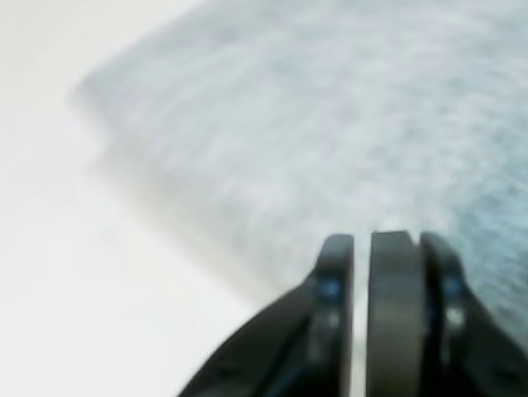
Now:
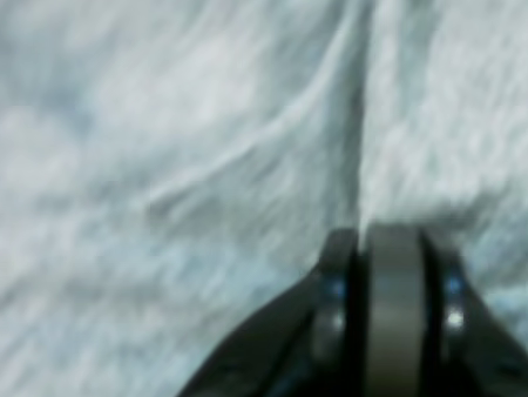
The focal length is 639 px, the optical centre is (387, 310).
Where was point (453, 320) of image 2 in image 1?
on the gripper
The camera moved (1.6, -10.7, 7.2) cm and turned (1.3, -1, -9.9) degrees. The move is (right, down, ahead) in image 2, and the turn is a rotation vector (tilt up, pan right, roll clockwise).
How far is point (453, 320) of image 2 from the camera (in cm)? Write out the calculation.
Match in image 1: it moves with the camera, so can't triangulate
Depth by eye ≈ 9.5 cm
